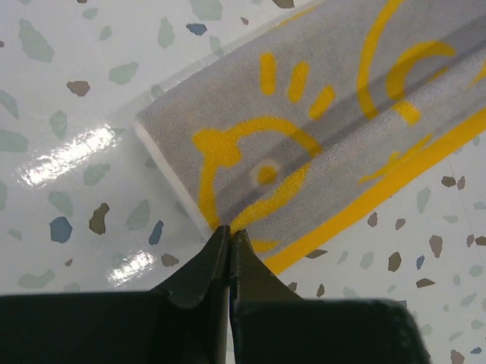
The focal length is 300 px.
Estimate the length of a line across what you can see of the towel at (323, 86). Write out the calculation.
Real size ≈ 13.9 cm
Edges: (282, 22), (392, 193)
Apparent size = √((392 − 282)² + (193 − 22)²) = 203 px
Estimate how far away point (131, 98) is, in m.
0.167
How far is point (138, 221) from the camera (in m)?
0.180
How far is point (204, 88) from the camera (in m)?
0.170
